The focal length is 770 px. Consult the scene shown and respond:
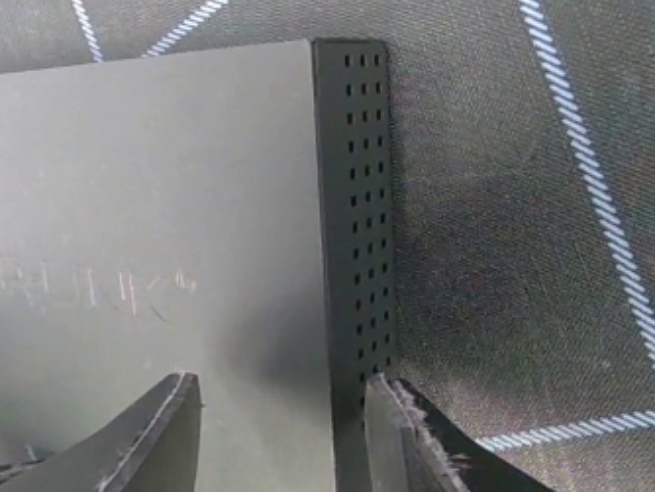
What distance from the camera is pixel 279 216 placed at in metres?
0.142

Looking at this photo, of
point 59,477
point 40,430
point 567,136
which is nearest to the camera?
point 59,477

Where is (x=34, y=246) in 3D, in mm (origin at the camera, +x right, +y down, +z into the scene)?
(-73, 0, 188)

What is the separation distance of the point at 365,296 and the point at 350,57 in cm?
4.5

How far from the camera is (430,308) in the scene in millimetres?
156

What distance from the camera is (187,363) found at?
6.49 inches

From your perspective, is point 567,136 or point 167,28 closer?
point 567,136

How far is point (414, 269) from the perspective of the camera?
0.512 feet

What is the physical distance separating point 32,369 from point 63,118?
7.0 cm

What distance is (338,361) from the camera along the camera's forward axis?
0.145 metres

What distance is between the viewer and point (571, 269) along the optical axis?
5.43 inches

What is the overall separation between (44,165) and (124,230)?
2.9cm

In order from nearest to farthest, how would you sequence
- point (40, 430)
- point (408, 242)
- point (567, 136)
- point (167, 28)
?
point (567, 136), point (408, 242), point (167, 28), point (40, 430)

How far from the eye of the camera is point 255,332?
0.497 feet

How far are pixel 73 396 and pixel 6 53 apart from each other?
100 millimetres

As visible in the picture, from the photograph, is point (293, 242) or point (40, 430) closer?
point (293, 242)

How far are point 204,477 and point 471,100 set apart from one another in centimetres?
9.8

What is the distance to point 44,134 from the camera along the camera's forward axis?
177mm

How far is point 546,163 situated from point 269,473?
3.23 inches

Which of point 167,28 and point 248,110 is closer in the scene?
point 248,110

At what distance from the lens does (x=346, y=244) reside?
0.469 feet

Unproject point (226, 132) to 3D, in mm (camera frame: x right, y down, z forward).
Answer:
(-19, -21, 145)

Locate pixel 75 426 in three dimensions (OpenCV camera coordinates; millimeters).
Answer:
(-65, 47, 194)
